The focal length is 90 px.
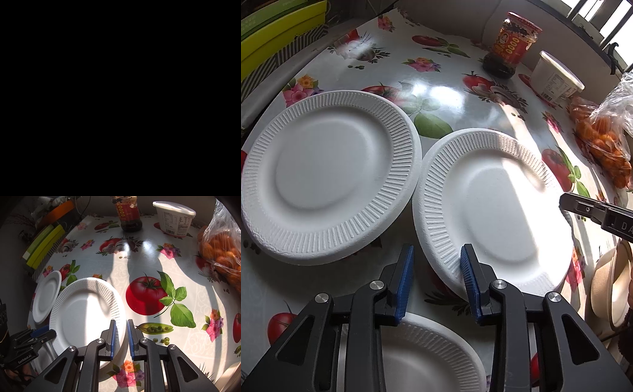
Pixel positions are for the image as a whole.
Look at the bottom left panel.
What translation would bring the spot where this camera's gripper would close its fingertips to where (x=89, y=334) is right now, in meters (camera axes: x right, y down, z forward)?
(-0.055, 0.025, 0.015)

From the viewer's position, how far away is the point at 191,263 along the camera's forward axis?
0.459 feet

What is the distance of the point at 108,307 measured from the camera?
149 mm

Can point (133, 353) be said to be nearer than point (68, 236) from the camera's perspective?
Yes

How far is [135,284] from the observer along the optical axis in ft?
0.517

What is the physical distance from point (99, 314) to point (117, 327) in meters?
0.045

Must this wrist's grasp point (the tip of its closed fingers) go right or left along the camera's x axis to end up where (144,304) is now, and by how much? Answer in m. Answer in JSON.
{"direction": "right", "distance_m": 0.037}

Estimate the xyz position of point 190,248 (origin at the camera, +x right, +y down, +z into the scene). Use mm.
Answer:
(172, -121, 153)

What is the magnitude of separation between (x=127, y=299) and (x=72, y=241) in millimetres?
347

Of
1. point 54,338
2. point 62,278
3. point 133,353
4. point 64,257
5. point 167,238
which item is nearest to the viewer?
point 133,353

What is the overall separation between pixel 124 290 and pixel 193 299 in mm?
122

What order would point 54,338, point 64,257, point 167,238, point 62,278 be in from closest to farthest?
point 54,338 < point 167,238 < point 62,278 < point 64,257

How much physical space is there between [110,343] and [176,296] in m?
0.121

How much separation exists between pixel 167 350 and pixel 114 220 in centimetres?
45.0

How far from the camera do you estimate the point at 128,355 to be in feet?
0.394

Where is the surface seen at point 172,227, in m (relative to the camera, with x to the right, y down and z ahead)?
(0.133, -0.181, 0.154)

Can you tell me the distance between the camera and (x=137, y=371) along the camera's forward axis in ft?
0.348

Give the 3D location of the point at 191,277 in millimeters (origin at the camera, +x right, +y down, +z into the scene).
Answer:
(132, -39, 132)

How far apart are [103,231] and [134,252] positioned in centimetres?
18.7

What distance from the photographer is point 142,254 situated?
17.8 cm

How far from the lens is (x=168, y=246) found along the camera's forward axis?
0.170 metres

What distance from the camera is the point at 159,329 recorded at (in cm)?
12.2

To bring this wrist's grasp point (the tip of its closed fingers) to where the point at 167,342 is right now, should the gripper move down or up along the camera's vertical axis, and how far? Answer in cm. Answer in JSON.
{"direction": "down", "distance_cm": 2.7}

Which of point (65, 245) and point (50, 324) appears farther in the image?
point (65, 245)

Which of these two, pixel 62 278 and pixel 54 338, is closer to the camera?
pixel 54 338

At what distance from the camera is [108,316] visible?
146mm

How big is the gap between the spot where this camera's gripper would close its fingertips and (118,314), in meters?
0.014
